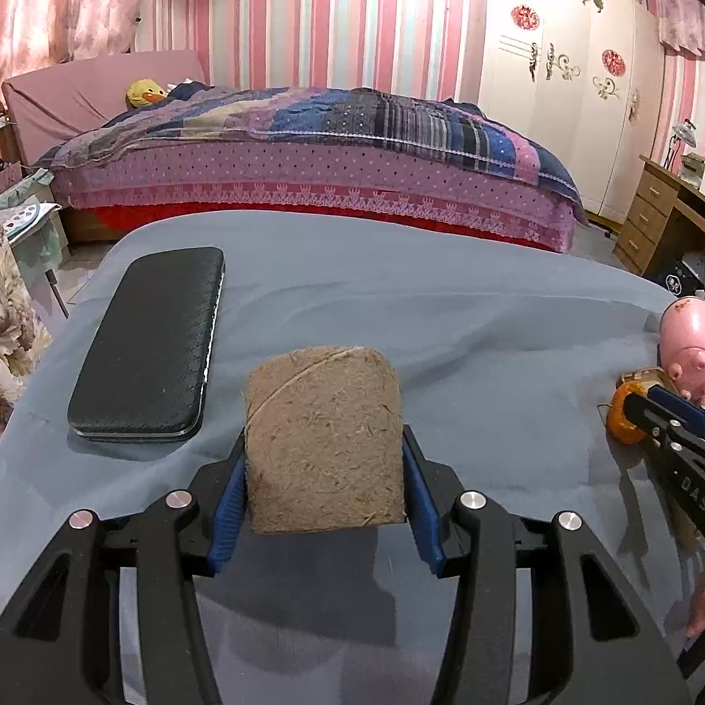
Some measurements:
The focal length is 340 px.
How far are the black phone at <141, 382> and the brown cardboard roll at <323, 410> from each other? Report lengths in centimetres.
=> 11.3 cm
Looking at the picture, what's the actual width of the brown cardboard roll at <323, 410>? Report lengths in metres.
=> 0.046 m
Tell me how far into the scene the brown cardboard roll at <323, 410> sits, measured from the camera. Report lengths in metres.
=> 0.097 m
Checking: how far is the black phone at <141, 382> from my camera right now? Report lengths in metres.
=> 0.159 m
